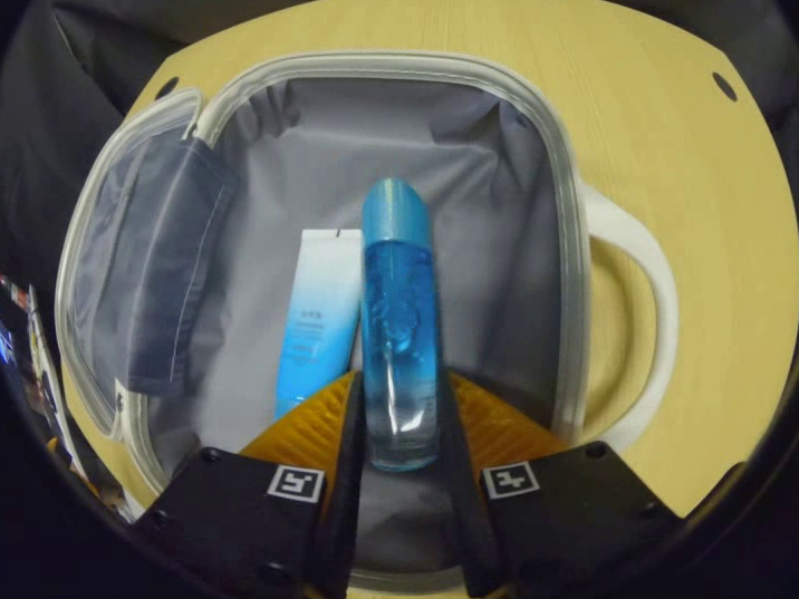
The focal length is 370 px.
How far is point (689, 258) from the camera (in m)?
0.20
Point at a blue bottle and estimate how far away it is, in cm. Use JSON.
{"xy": [401, 297], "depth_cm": 15.5}
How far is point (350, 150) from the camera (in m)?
0.25
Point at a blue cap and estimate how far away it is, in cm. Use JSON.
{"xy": [395, 213], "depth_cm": 18.1}
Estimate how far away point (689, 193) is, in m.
0.22
